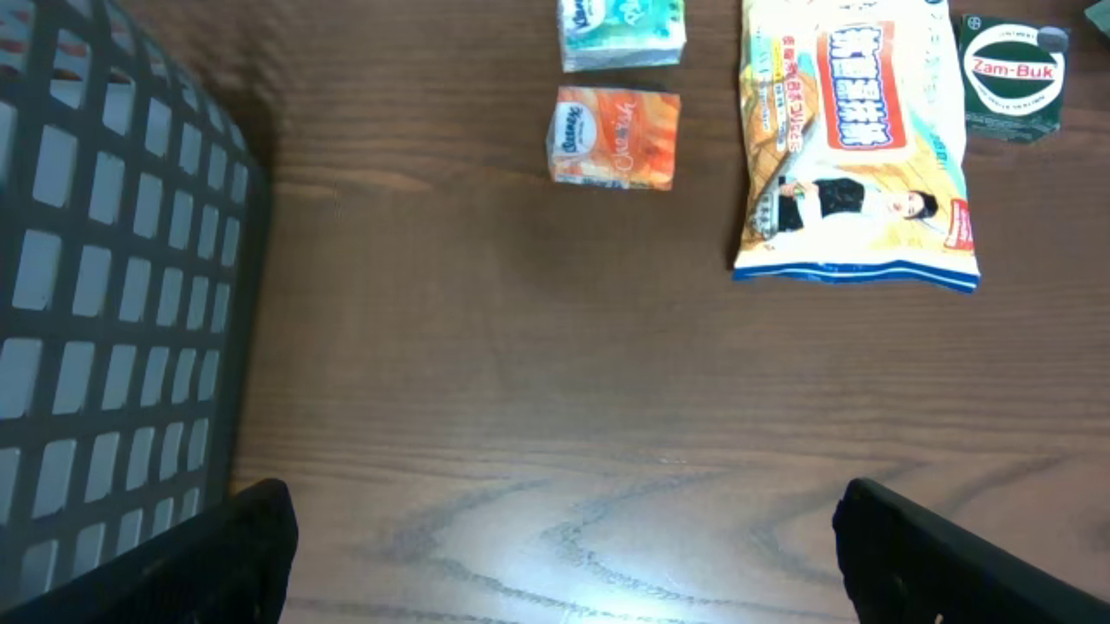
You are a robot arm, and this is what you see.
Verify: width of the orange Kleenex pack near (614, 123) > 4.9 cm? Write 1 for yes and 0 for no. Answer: 1
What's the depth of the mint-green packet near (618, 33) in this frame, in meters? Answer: 0.329 m.
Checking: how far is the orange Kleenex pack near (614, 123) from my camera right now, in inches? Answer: 12.8 in.
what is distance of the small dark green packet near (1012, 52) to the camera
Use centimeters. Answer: 32.2 cm.
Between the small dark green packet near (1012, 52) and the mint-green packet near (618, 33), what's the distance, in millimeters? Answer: 227 mm.
